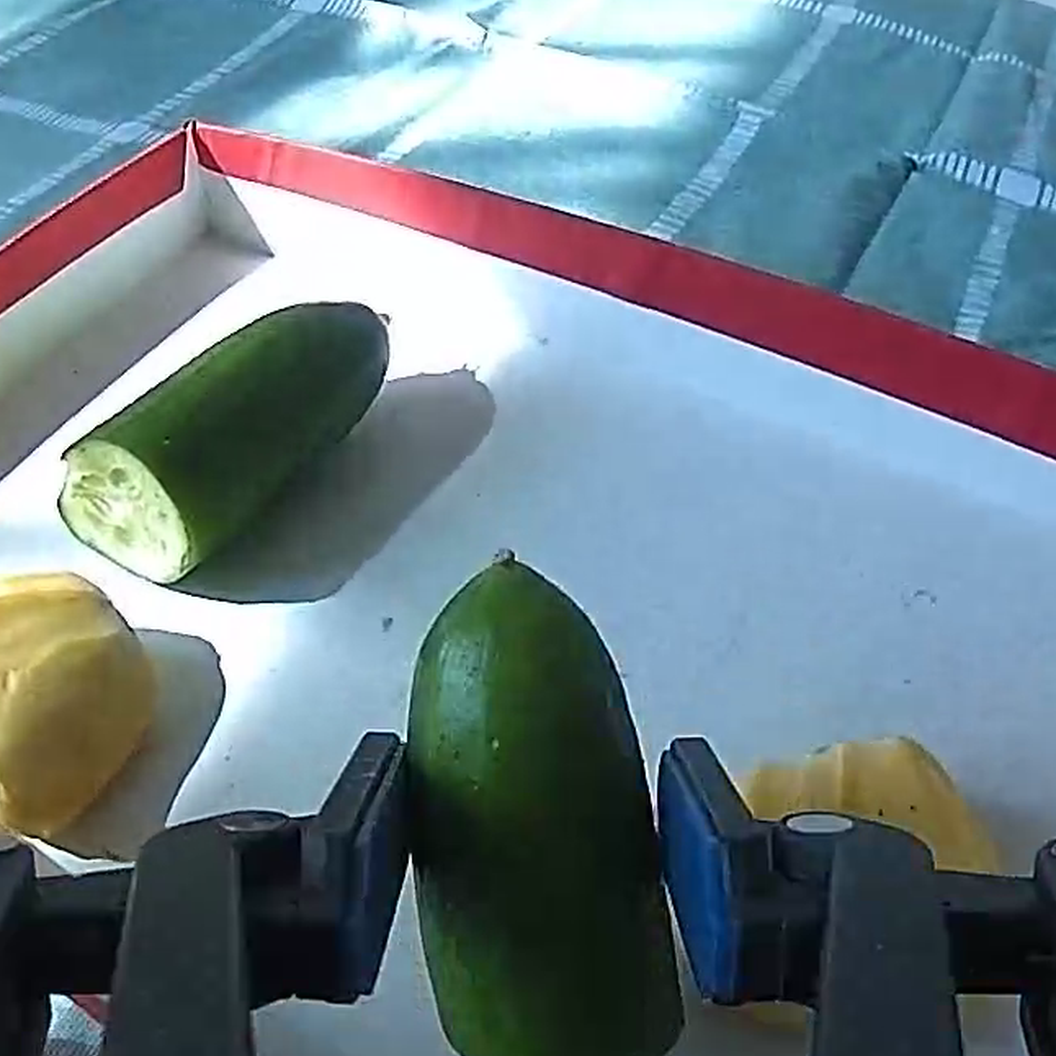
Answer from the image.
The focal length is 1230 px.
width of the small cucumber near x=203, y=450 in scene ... 31 millimeters
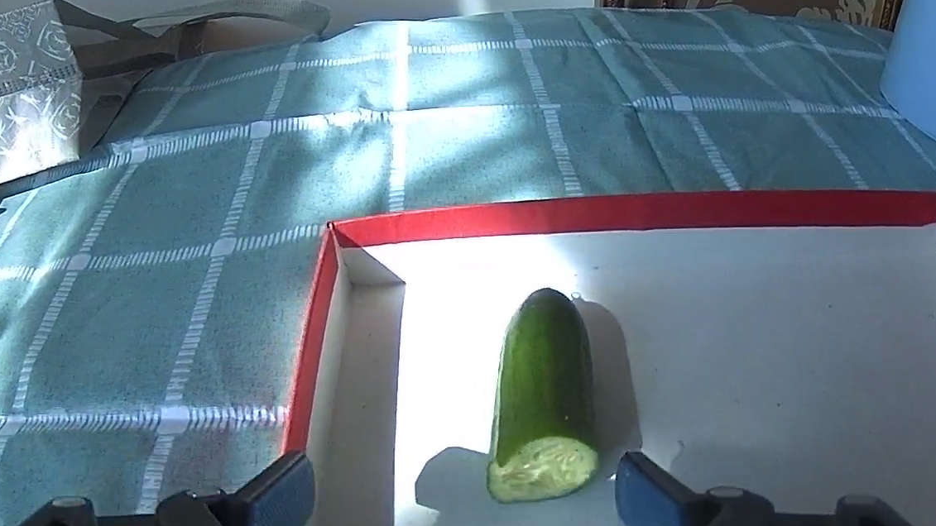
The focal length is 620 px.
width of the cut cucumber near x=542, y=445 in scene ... 30 millimeters
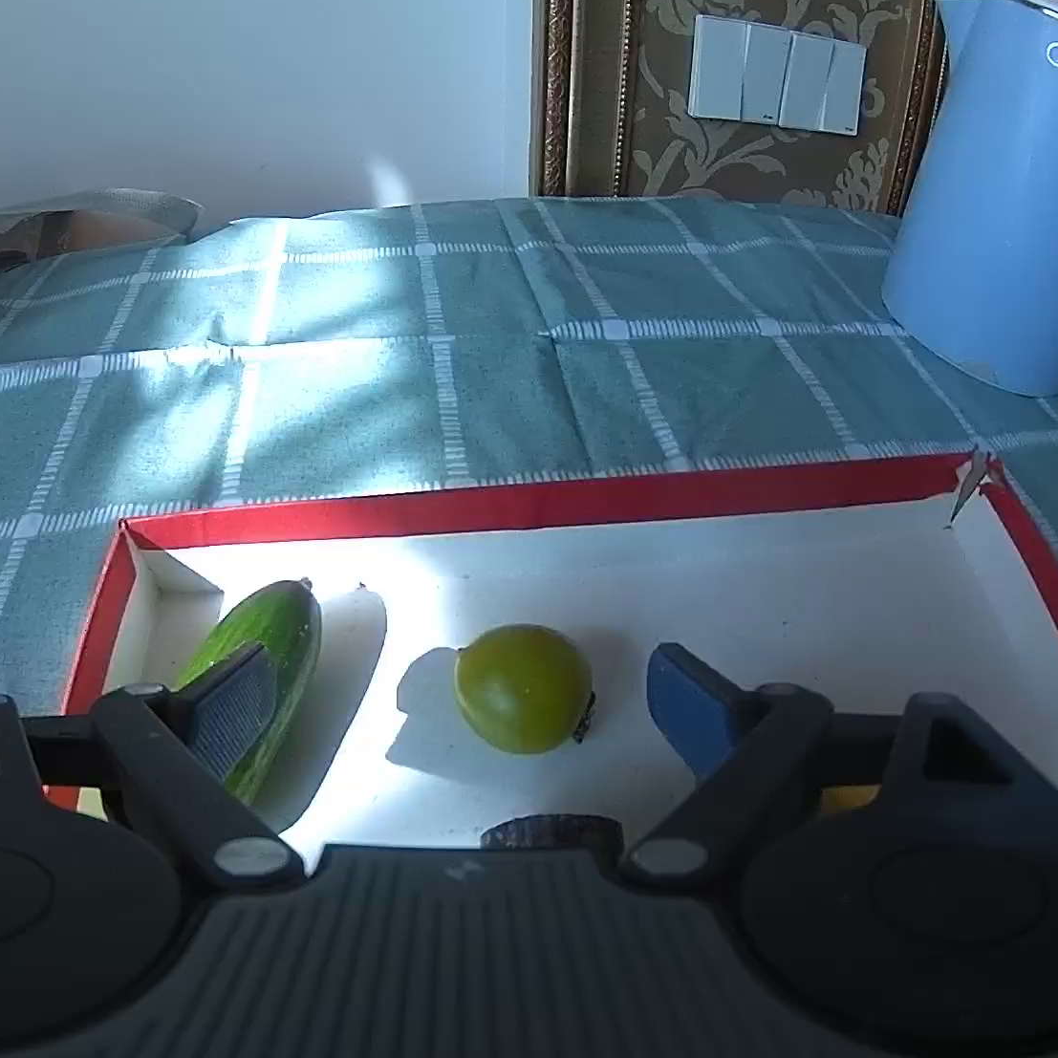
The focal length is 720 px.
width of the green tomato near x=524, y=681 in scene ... 35 millimeters
